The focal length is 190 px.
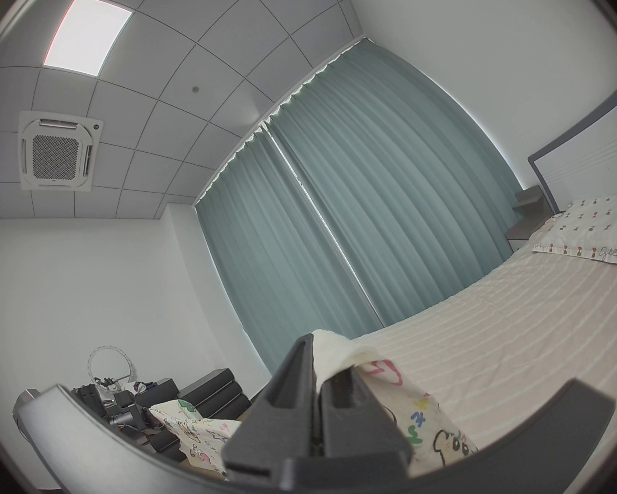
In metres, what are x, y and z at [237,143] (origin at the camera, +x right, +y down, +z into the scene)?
(-0.934, -1.330, 2.122)

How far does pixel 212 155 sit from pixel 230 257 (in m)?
1.356

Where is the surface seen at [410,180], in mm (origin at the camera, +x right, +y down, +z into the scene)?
(836, -543, 1350)

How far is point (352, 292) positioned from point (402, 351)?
808 mm

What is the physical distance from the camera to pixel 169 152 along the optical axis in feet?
5.423

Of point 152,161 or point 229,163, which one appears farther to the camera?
point 229,163

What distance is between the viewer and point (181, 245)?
220.7cm

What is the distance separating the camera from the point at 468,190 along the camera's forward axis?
1.146m

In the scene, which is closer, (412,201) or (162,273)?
(412,201)

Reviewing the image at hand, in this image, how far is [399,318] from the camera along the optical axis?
4.768 feet

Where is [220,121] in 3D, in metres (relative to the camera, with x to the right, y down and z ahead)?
(-0.987, -1.385, 1.702)

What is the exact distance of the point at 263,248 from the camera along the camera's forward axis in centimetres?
206.4

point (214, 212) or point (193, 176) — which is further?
point (214, 212)

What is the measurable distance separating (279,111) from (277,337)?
105.73 inches

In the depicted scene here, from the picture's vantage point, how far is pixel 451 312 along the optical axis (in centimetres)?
86.3

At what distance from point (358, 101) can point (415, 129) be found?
61.0 centimetres

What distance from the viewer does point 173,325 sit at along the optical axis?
6.325ft

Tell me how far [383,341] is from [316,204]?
4.199 feet

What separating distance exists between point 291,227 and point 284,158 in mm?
757

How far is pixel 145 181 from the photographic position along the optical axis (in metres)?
1.749

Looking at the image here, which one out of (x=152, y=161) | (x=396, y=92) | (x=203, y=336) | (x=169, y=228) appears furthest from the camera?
(x=169, y=228)

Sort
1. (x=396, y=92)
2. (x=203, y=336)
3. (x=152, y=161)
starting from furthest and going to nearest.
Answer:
(x=203, y=336)
(x=152, y=161)
(x=396, y=92)

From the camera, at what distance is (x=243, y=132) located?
2008 mm
